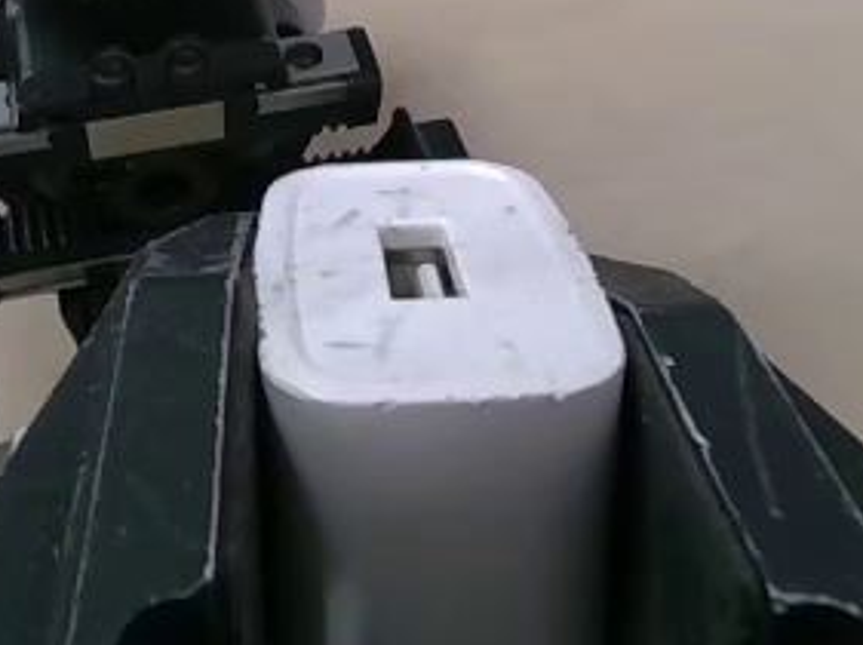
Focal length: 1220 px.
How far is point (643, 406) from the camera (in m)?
0.070
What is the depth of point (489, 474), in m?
0.069
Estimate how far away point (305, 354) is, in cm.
7.2
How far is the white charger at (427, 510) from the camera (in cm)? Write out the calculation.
True span ≈ 1.9 cm
Opposite edges: (278, 512), (606, 508)
Span in pixels = √((606 - 278)² + (512 - 508)²) = 328 px
Depth = focal length · true span / span in pixels = 1220 · 1.9 / 328 = 7.1 cm
